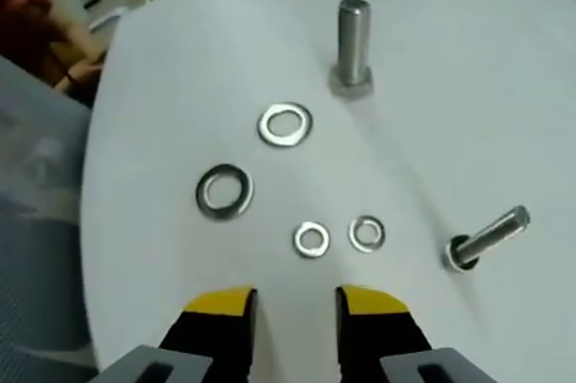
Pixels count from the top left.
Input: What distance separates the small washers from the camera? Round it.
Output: 14 centimetres
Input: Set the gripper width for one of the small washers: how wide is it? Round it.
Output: 2 centimetres
